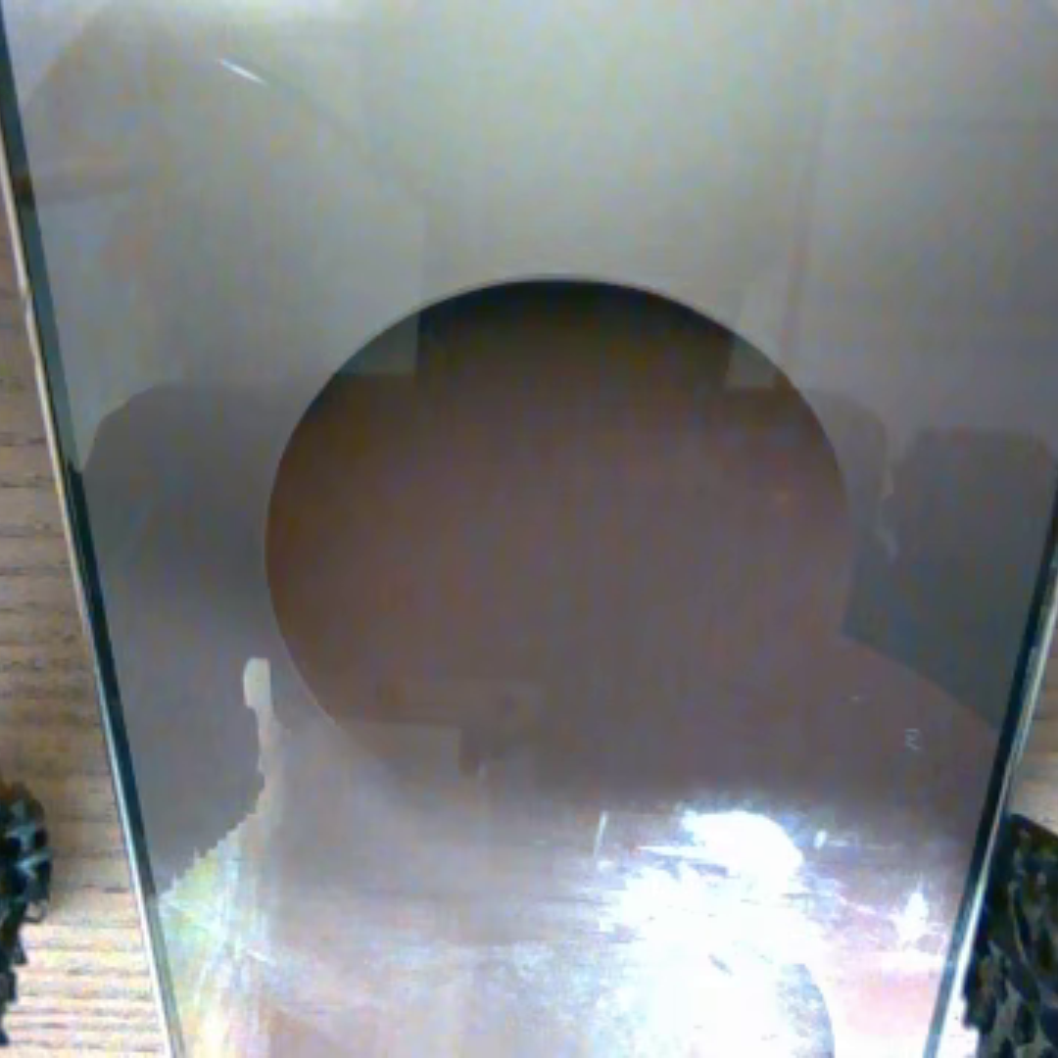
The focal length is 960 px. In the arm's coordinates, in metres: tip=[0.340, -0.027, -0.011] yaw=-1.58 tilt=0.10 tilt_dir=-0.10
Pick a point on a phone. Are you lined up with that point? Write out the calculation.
Phone: at (580, 310)
Going straight down, the gripper lands at: (503, 867)
Error right in the image ≈ 0.005 m
Error up in the image ≈ 0.055 m
Image right, in the arm's axes = (cos(yaw), sin(yaw)) = (cos(-1.58), sin(-1.58)) = (-0.009, -1.000)
Image up, in the arm's axes = (-sin(yaw), cos(yaw)) = (1.000, -0.009)
Move = error right × image right + error up × image up = 0.005 × (-0.009, -1.000) + 0.055 × (1.000, -0.009) = (0.055, -0.005) m
Target = tip + move = (0.340, -0.027) + (0.055, -0.005) = (0.395, -0.032) m
Length of the move = √(0.055² + (-0.005)²) = 0.055 m
Lined up (within 0.02 m)? 0.055 ≥ 0.02, so no
